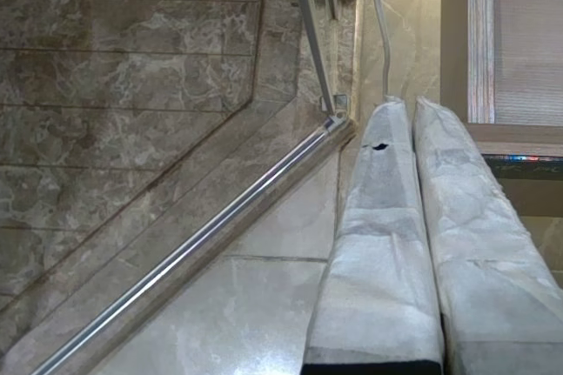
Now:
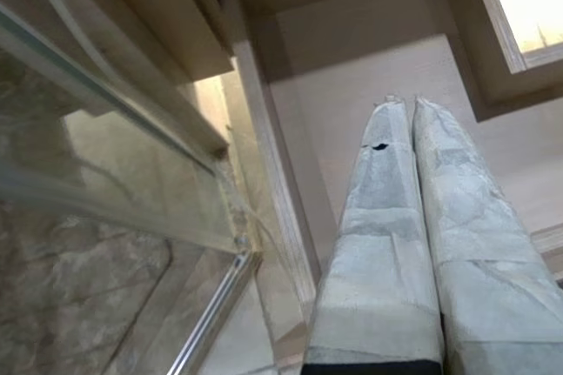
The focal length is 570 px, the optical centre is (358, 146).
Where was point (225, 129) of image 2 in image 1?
out of view
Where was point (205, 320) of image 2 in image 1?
[270, 178]
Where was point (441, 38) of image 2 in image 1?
out of view
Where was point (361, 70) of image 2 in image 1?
out of view
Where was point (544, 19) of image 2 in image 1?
out of view
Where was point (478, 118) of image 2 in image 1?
out of view
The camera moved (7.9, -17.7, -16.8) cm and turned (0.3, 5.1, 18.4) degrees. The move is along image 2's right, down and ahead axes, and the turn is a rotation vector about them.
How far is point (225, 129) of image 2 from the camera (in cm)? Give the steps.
Same point in image 1: out of view, so can't triangulate
Depth ≈ 89.5 cm
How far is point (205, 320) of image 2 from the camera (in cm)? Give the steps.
Same point in image 1: (270, 178)
Lens distortion: small
Corrected for the turn = (270, 178) rotated by (-0.3, -5.1, -18.4) degrees = (233, 216)
Parallax in y = 216 - 320 = -104 px
Pixels from centre = 216 - 146 = 70 px
Depth = (focal length × move down - pixels from centre × move ahead) / parallax = (570 × (-17.7) - 70 × (-16.8)) / (-104) = (-10089 - (-1176)) / (-104) = -8913 / (-104) = 85.7 cm
